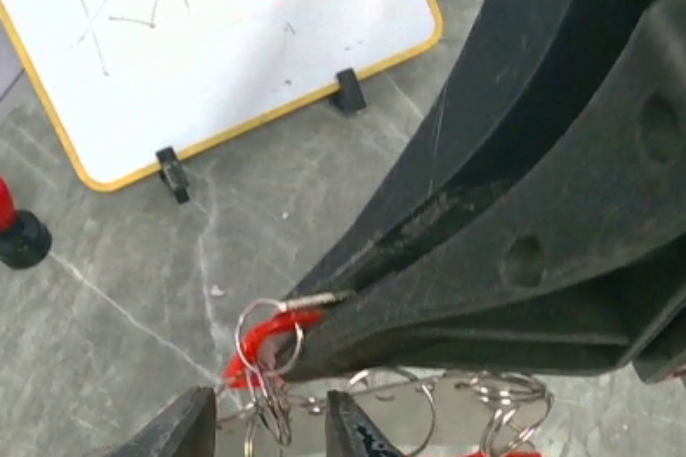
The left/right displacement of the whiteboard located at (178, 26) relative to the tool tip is 93 mm left.
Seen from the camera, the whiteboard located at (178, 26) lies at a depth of 493 mm.
